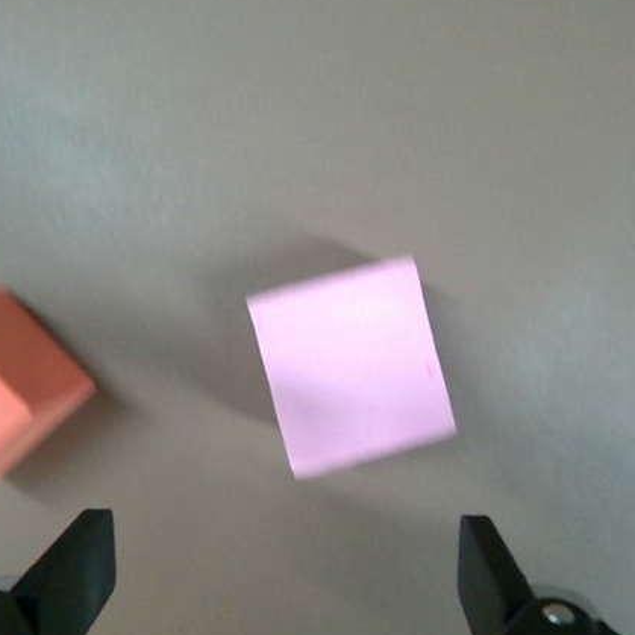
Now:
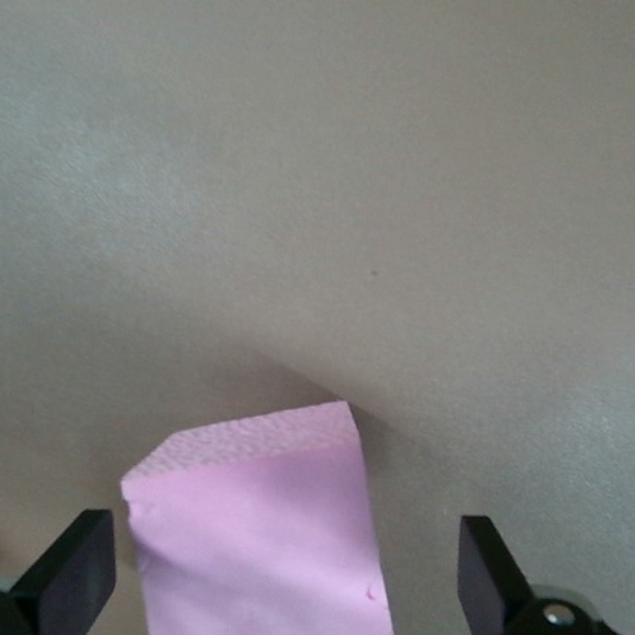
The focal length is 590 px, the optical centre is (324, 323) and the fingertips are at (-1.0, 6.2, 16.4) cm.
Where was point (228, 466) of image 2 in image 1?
[322, 289]
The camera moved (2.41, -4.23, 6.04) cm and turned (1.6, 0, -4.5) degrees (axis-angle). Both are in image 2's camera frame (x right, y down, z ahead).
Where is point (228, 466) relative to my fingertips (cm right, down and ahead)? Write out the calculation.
Same point in image 1: (322, 289)
Lens distortion: small
Corrected for the turn = (322, 289) rotated by (-1.6, 0, 4.5) degrees = (324, 305)
Parallax in y = 305 - 466 = -161 px
Pixels from centre = 305 - 323 = -18 px
Depth = (focal length · move down - pixels from centre · move ahead) / parallax = (590 · (-4.23) - (-18) · 6.04) / (-161) = (-2495.7 - (-108.72)) / (-161) = -2386.98 / (-161) = 14.8 cm
Right of the camera = (x - centre x) · depth / focal length = (228 - 324) · 14.8 / 590 = -2.4 cm
Down from the camera = (y - centre y) · depth / focal length = (466 - 323) · 14.8 / 590 = 3.6 cm
Offset = (right, down, depth) - fingertips = (-2.4, 3.6, 14.8) - (-1.0, 6.2, 16.4) = (-1.4, -2.6, -1.6) cm
Between the fingers? no
